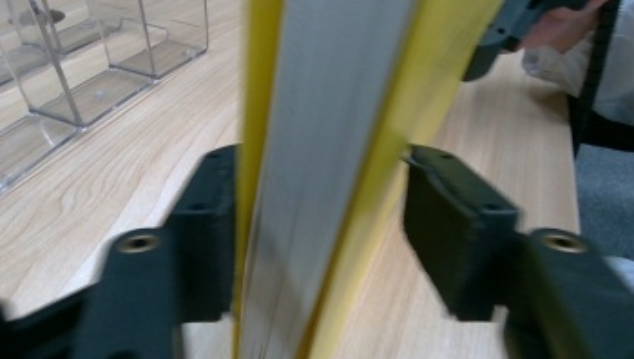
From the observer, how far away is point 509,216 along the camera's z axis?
72 millimetres

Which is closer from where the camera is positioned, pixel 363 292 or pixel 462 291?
pixel 462 291

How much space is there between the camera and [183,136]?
0.275 m

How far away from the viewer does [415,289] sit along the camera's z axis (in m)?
0.201

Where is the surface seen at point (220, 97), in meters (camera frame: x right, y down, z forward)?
(-0.079, -0.067, 0.318)

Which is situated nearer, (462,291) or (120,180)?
(462,291)

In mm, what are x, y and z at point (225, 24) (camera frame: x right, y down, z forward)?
(-100, -169, 427)

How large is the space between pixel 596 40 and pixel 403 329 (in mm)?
275

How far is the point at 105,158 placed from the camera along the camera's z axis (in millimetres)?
249

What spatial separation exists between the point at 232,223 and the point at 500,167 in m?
0.253

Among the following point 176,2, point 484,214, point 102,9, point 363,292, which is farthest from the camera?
point 176,2

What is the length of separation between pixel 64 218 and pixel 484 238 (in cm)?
22.0

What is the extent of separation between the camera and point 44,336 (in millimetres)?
60

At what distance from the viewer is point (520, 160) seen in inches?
11.54

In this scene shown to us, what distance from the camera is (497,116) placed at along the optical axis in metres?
0.337

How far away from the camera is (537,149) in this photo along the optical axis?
1.004 ft

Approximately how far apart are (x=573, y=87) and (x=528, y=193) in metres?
0.141

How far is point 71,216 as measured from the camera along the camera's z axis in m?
0.212

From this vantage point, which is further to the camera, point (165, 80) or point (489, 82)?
point (489, 82)

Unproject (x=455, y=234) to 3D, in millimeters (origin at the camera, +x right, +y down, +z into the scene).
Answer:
(27, 11, 77)

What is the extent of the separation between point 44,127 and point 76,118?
0.024 meters

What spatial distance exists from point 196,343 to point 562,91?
1.280ft

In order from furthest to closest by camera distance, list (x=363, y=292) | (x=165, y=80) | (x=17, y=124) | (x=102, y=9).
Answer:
(x=102, y=9), (x=165, y=80), (x=17, y=124), (x=363, y=292)
